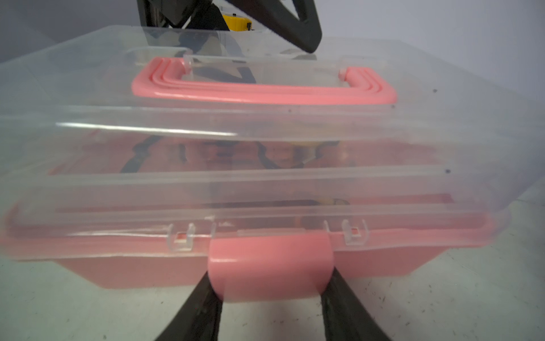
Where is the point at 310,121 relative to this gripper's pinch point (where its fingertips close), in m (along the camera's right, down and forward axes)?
(0.015, -0.068, -0.020)

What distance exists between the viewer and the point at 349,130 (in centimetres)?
7.6

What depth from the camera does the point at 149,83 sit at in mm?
77

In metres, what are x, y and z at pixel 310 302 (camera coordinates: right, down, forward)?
(0.029, 0.091, 0.139)

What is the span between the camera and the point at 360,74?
0.308ft

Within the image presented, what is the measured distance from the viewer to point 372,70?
9.3 centimetres

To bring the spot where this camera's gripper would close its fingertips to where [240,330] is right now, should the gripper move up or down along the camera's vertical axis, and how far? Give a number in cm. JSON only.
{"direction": "down", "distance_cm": 4.8}

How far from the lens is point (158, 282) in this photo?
13.0 cm

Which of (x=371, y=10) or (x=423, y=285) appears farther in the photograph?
(x=371, y=10)

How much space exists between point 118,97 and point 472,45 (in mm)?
505

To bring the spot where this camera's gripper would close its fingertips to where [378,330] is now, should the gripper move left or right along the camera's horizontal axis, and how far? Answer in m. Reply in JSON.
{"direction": "right", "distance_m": 0.032}

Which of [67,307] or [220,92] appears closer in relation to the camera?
[220,92]

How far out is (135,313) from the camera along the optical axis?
128 mm

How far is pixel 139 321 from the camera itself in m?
0.125

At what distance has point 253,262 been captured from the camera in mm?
69

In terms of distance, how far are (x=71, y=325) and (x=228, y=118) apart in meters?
0.164

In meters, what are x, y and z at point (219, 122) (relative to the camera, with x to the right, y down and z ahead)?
(-0.018, -0.016, 0.070)

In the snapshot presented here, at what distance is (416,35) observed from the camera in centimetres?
36.0

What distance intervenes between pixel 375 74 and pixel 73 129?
12.4 cm

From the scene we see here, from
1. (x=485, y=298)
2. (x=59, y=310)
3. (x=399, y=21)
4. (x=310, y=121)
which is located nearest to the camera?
(x=310, y=121)

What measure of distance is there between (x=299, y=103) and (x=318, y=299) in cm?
13.4

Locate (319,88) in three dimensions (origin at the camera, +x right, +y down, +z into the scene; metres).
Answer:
(0.020, -0.030, 0.077)

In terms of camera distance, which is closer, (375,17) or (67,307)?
(67,307)

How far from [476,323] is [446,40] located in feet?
1.348

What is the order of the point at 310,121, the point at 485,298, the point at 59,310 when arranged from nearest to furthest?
the point at 310,121, the point at 59,310, the point at 485,298

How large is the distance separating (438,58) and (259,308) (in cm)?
48.2

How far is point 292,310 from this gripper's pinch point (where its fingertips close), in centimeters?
6.0
